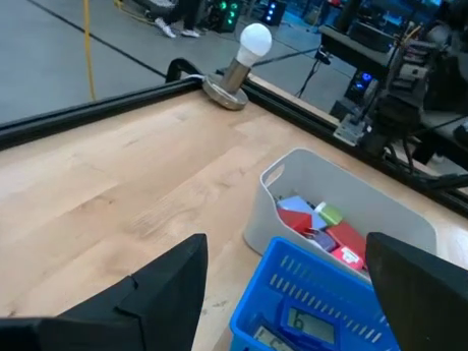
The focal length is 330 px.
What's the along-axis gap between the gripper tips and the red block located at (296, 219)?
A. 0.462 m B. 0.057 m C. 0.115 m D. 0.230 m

D. 0.230 m

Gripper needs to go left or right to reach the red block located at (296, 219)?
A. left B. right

B. right

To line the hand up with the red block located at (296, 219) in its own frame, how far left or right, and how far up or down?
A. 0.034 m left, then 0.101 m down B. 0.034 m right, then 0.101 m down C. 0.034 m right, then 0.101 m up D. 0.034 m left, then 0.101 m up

B. 0.034 m right, then 0.101 m down

